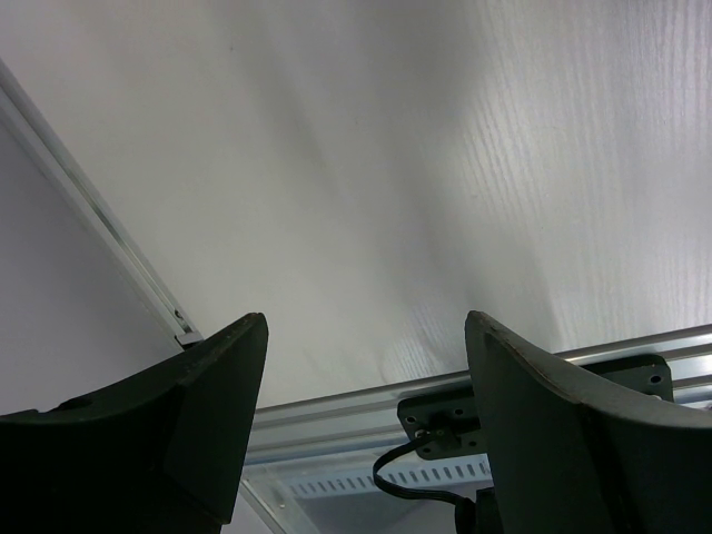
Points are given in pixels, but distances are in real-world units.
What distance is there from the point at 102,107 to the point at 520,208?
25.9cm

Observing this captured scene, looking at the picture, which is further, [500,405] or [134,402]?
[500,405]

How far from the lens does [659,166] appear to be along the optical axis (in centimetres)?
23.4

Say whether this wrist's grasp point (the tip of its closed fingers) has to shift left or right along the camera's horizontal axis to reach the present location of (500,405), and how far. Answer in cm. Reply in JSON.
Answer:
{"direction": "right", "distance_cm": 3.4}

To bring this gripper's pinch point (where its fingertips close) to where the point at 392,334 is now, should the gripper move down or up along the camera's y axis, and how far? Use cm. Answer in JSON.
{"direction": "down", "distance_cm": 3.0}

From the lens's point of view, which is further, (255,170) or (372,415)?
(372,415)

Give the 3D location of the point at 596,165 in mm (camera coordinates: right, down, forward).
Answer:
(130, -57, 238)

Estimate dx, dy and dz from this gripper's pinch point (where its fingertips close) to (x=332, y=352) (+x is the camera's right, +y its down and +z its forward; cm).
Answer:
(-2.4, 4.7, 19.3)

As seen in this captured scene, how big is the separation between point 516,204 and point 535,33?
9.0cm

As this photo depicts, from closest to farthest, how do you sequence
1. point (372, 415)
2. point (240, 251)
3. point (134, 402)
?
point (134, 402)
point (240, 251)
point (372, 415)

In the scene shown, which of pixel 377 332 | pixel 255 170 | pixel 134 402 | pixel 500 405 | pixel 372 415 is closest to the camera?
pixel 134 402

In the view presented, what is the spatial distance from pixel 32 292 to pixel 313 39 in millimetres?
274

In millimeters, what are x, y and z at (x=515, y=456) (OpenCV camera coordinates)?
(35, 43, 98)

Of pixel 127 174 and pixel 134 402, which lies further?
pixel 127 174

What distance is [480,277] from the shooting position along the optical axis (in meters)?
0.287

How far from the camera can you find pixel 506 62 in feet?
0.715

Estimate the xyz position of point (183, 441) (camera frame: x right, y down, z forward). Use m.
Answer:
(-0.035, 0.034, 0.084)

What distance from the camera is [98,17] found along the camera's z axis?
23.3cm

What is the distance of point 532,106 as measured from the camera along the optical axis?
0.746 ft

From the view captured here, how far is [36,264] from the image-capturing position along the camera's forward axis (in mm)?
320

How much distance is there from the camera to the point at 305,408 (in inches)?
15.04

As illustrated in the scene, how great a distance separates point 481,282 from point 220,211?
179mm

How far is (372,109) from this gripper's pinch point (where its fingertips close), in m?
0.139

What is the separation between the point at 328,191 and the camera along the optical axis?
26.9cm

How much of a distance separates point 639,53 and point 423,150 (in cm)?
11.3

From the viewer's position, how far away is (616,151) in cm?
23.3

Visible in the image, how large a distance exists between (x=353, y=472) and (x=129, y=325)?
24.6 centimetres
